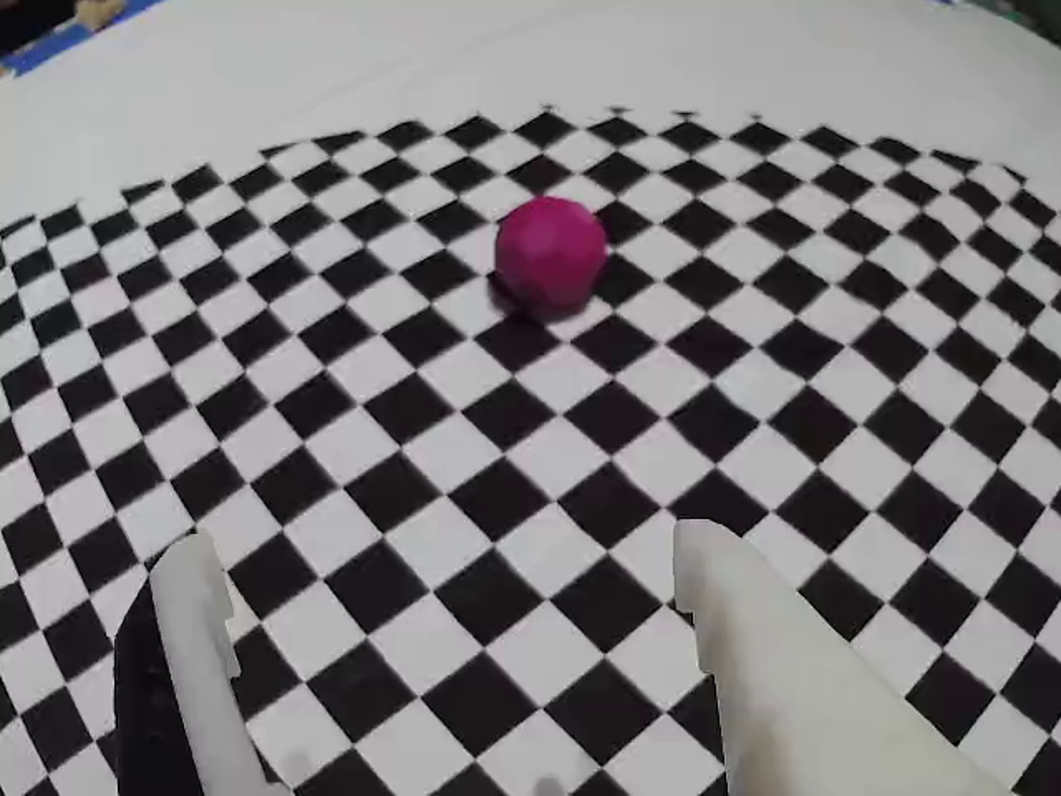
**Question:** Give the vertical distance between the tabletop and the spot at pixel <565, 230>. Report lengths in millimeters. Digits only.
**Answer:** 29

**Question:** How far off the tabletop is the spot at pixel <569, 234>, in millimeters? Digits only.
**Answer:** 28

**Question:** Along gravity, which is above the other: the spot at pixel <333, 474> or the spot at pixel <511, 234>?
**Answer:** spot at pixel <511, 234>

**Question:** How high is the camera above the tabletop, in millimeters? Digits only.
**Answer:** 196

